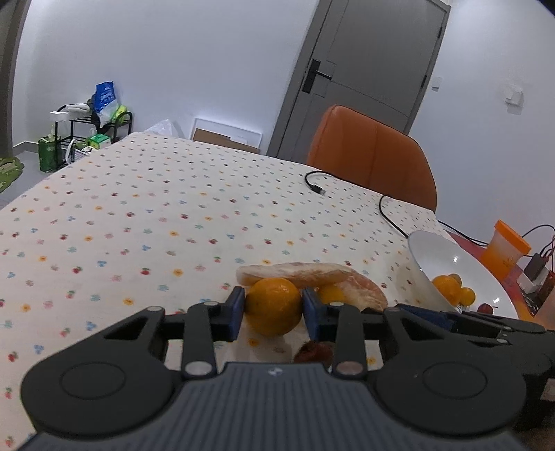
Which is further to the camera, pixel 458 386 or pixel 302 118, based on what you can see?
pixel 302 118

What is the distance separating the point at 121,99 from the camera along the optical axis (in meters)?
1.401

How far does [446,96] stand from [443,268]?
1439mm

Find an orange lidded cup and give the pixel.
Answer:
(504, 250)

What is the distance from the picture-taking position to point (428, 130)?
51.81 inches

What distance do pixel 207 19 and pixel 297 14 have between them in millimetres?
564

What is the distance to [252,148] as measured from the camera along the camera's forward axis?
1.565 meters

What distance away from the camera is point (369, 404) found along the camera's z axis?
45 mm

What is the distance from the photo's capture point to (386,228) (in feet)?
1.257

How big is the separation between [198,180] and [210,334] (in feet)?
0.914

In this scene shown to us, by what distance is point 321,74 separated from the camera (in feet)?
4.503

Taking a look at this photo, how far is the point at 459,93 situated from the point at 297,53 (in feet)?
3.303

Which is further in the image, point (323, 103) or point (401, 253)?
point (323, 103)

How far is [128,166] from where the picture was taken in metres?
0.302

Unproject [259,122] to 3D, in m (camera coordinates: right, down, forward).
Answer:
(-0.099, -0.698, 1.558)

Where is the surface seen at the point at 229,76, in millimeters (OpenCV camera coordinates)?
(-284, -962, 1387)

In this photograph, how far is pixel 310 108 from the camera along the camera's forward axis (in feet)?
4.902

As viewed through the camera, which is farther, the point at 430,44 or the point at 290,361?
the point at 430,44
